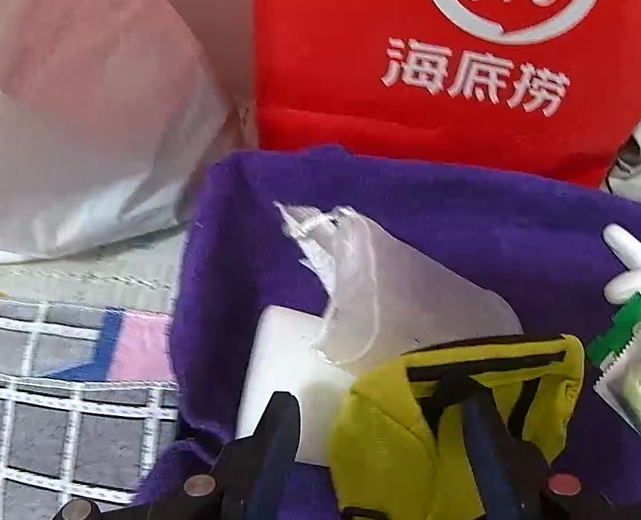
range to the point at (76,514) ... 0.06 m.
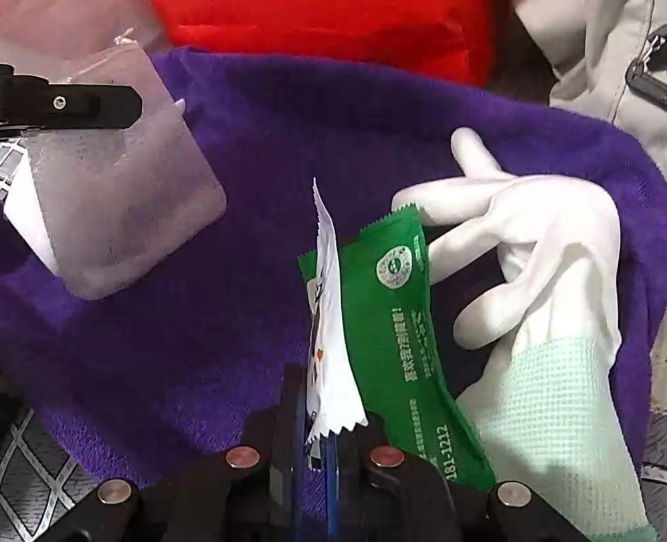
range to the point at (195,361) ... 0.16 m.
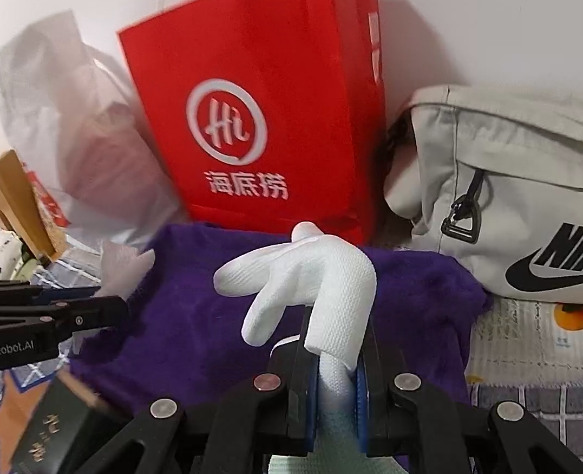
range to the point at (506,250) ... 0.23 m.
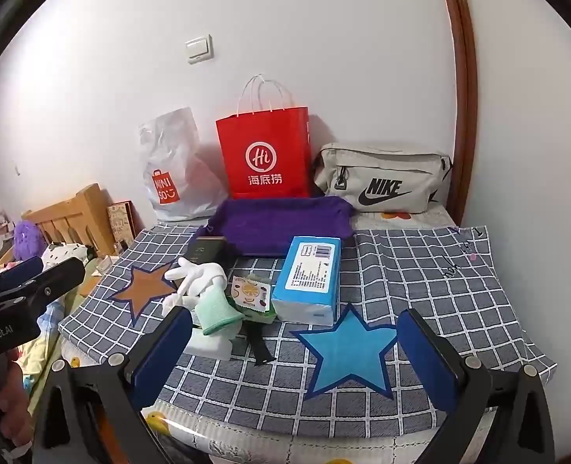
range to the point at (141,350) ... 0.07 m.
